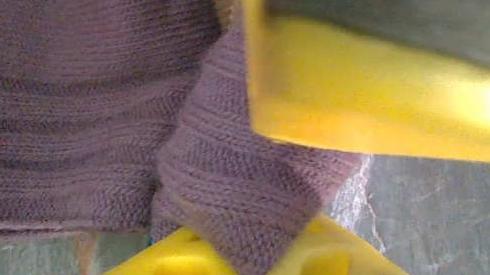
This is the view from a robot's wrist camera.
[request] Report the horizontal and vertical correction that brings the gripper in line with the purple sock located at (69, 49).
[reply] 5.1 centimetres left / 3.6 centimetres up
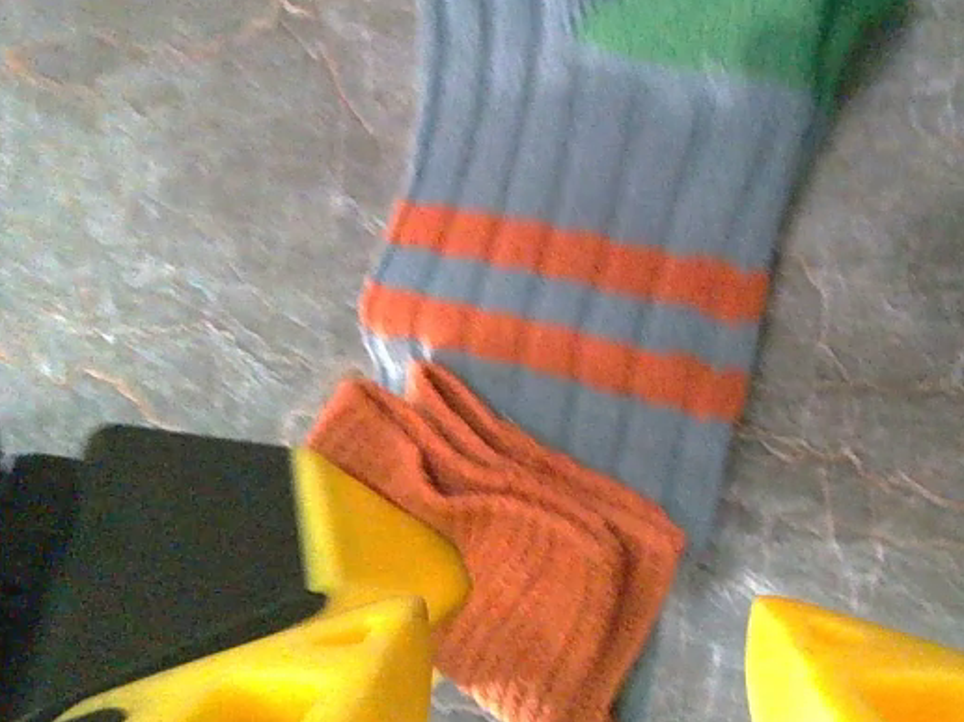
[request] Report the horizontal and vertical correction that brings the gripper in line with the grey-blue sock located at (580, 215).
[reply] 0.2 centimetres left / 3.2 centimetres up
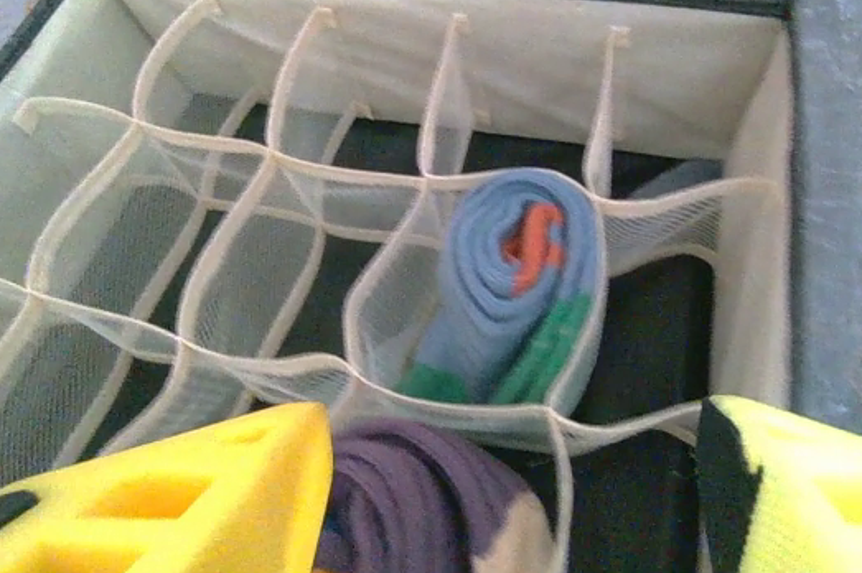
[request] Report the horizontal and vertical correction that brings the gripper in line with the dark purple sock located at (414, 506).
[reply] 2.4 centimetres left / 8.0 centimetres down
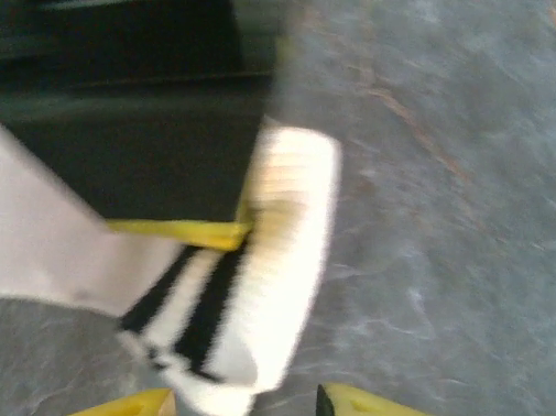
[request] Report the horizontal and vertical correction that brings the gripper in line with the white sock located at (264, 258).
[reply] 0.6 centimetres right / 2.0 centimetres up
